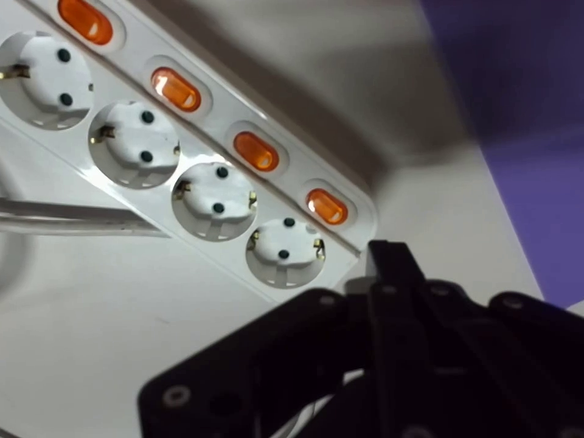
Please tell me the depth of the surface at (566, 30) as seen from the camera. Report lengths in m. Approx. 0.210 metres.
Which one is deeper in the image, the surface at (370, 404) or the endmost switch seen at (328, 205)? The endmost switch seen at (328, 205).
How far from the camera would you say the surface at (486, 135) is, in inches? Approx. 9.1 inches.
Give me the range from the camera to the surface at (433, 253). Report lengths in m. Approx. 0.260 metres.
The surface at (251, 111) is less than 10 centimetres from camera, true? No.
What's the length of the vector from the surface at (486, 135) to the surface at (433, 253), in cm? Approx. 7.3 centimetres.
